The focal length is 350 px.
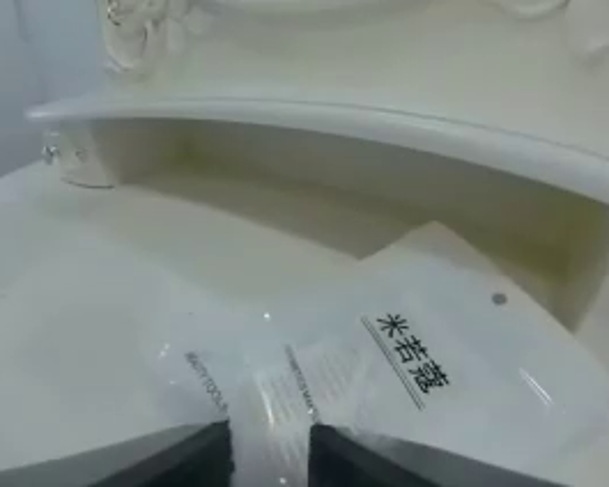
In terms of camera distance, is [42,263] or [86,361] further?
[42,263]

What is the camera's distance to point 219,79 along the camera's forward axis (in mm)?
305

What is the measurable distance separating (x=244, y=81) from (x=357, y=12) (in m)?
0.119

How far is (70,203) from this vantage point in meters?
0.311

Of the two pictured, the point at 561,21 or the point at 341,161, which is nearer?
the point at 561,21

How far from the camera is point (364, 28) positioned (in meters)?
0.213

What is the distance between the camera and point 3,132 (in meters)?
0.755

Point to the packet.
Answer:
(442, 366)

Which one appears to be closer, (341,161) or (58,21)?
(341,161)

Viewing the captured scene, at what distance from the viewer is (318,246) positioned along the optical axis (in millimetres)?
216

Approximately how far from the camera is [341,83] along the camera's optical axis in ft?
0.780

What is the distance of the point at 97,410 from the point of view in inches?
4.63

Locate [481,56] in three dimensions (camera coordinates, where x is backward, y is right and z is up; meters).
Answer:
(-0.181, 0.104, 0.109)

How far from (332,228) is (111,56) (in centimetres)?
40.0

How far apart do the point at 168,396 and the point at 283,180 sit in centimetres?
22.2

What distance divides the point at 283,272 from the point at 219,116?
0.093m

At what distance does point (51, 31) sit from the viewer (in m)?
0.612

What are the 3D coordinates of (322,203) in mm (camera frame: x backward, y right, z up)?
(-267, 14, 31)
